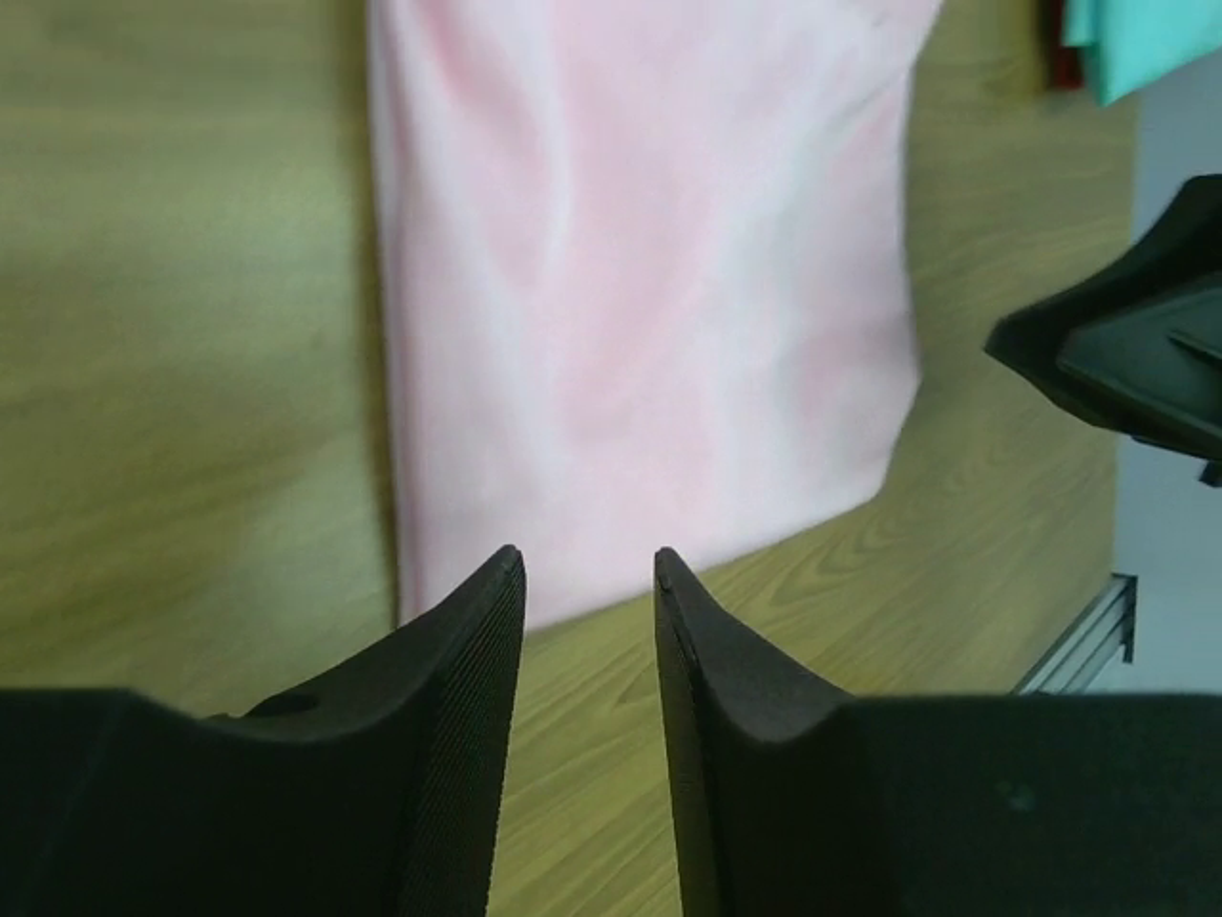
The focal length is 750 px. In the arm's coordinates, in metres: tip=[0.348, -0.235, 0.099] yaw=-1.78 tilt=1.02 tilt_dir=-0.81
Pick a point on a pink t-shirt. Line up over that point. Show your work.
Pink t-shirt: at (631, 287)
Spot straight below the gripper: (395, 514)
Error right in the picture ~ 0.074 m
Error up in the picture ~ 0.067 m
Picture right, in the arm's axes = (cos(yaw), sin(yaw)) = (cos(-1.78), sin(-1.78)) = (-0.208, -0.978)
Picture up, in the arm's axes = (-sin(yaw), cos(yaw)) = (0.978, -0.208)
Move = error right * picture right + error up * picture up = 0.074 * (-0.208, -0.978) + 0.067 * (0.978, -0.208) = (0.050, -0.086) m
Goal = tip + move = (0.348, -0.235) + (0.050, -0.086) = (0.398, -0.321) m
Distance to move = sqrt(0.050**2 + (-0.086)**2) = 0.099 m
Lined up already (within 0.02 m)? 0.099 >= 0.02, so no
